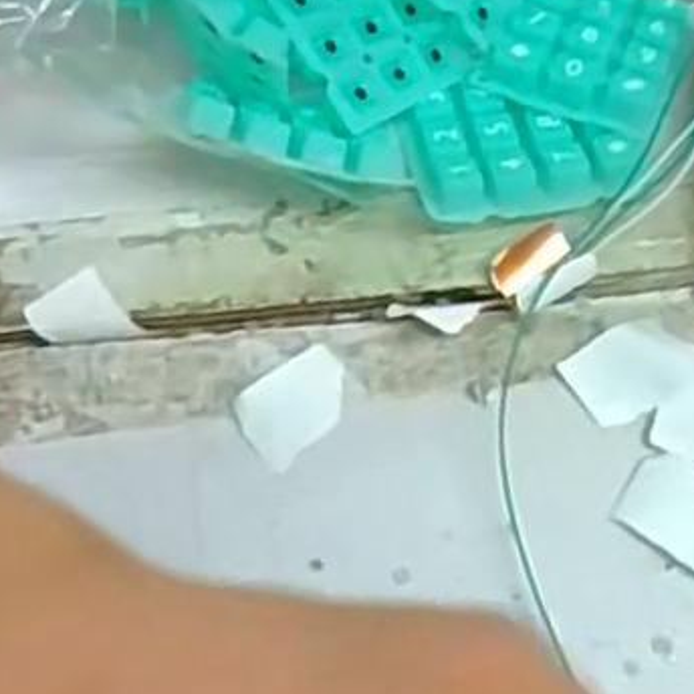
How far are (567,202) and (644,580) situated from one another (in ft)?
0.29

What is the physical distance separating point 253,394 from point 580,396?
0.259 feet

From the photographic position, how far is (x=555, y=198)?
1.030 feet

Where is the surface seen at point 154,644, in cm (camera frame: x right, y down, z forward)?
(-2.6, 4.0, 18.2)

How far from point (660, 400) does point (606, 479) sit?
0.02 metres

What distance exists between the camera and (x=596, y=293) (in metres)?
0.32

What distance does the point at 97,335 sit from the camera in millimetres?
317

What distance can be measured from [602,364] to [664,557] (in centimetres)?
4.7

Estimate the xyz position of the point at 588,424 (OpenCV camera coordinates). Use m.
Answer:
(0.058, 0.018, 0.311)

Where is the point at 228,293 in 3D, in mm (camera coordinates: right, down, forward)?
(-29, -13, 315)

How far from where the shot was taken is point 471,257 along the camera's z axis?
1.056 ft

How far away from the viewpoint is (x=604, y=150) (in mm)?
316

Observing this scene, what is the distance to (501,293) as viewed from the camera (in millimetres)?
310

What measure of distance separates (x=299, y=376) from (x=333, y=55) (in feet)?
0.26

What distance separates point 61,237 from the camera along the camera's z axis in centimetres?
32.2

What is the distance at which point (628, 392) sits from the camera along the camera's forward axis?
313 mm

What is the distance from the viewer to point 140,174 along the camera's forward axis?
12.95 inches

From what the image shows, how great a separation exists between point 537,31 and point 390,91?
0.145 ft
